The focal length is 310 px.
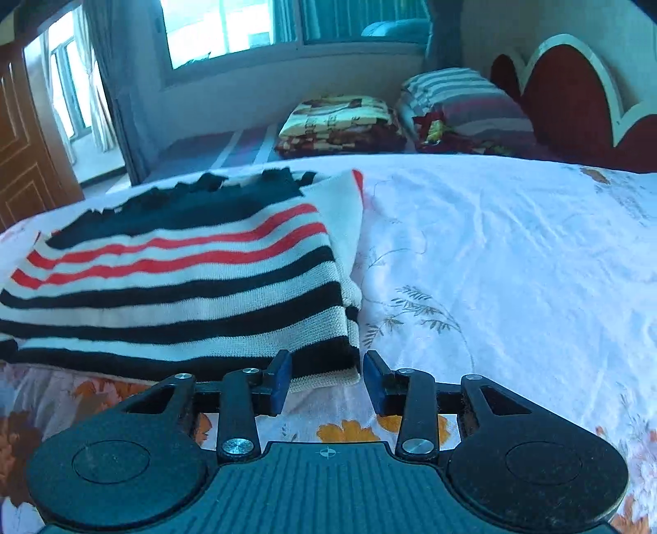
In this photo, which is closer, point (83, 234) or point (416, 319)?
point (416, 319)

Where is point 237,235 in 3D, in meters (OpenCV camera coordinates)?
(-0.083, -0.044, 0.263)

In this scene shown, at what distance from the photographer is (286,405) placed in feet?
0.520

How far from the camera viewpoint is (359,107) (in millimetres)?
1136

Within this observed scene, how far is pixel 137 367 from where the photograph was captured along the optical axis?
17.4 cm

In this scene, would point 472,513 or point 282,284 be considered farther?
point 282,284

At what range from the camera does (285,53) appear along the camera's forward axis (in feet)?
4.322

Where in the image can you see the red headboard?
[575,103]

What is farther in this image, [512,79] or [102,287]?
[512,79]

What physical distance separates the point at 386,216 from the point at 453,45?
66.22 inches

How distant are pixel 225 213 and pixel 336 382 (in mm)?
212

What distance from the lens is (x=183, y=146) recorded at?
1434 mm

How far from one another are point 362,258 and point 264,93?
5.343ft

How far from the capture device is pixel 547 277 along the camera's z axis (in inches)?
8.40

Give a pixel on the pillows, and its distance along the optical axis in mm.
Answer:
[460,103], 981 mm

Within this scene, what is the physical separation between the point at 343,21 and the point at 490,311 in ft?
6.264

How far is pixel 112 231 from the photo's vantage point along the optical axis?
0.966 feet

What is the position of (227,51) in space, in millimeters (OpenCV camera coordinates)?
(-621, -1414, 1376)

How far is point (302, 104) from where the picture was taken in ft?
4.389
